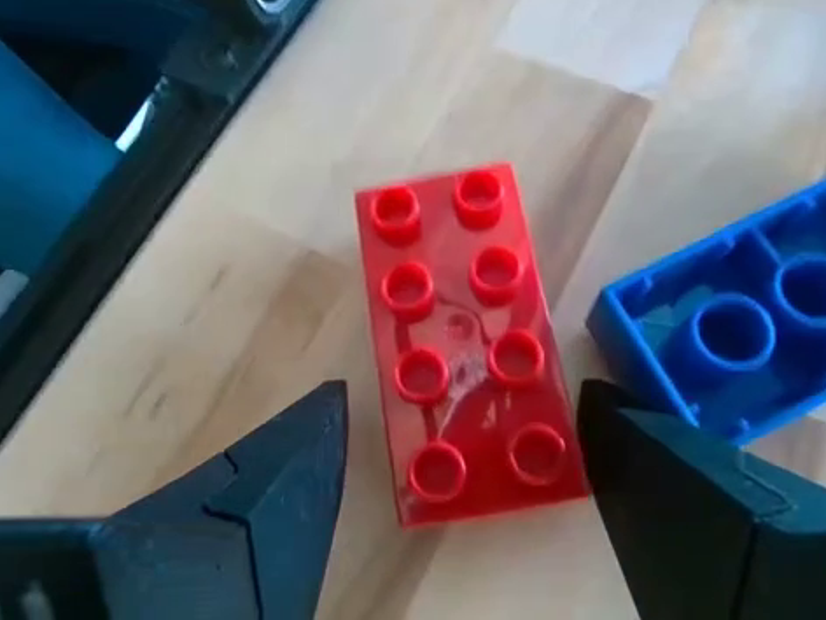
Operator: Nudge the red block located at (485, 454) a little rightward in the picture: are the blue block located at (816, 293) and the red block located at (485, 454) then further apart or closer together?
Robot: Closer together
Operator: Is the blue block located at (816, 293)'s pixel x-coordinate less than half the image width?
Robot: No
